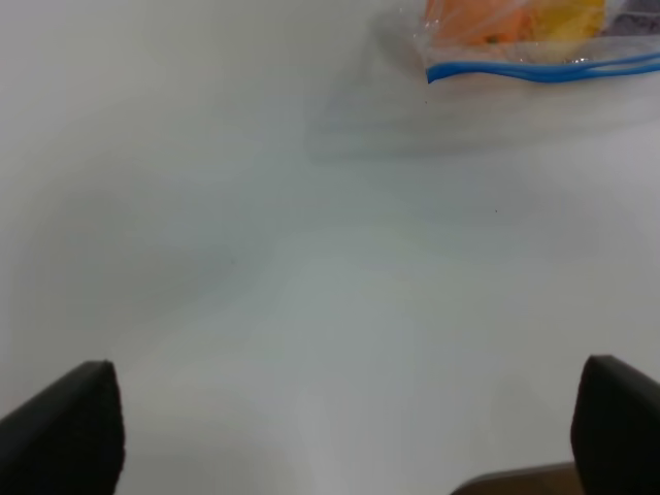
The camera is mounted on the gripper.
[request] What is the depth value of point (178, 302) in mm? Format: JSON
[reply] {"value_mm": 426}
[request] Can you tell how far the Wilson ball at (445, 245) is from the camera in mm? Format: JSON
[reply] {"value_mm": null}
